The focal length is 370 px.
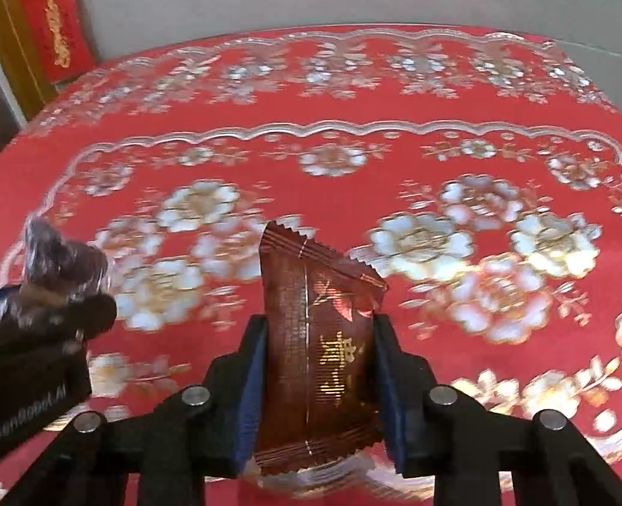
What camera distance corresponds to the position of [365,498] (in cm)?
13.3

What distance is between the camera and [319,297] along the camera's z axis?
0.345ft

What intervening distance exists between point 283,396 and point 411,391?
3.7 centimetres

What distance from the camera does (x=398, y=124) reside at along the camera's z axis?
299mm

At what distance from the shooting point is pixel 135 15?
505 millimetres

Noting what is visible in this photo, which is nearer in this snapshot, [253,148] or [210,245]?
[210,245]

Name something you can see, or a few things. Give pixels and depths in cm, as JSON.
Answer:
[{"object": "brown foil snack packet", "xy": [319, 347], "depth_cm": 9.9}, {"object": "date bag", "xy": [60, 262], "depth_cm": 14.9}]

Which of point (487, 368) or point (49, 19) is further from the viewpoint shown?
point (49, 19)

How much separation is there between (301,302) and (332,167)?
0.605ft

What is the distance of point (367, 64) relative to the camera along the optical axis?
0.385 meters

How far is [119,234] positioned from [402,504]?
0.250 metres

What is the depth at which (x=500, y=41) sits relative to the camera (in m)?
0.418

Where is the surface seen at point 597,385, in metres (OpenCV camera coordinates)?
(0.148, 0.072, 0.141)

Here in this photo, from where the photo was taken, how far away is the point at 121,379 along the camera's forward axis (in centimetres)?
17.9

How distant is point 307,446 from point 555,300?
165 mm

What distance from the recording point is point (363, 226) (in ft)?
0.756

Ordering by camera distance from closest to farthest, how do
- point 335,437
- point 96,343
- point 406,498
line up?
point 335,437 < point 406,498 < point 96,343

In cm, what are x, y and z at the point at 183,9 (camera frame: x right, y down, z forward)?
(-21.7, -40.4, 49.8)
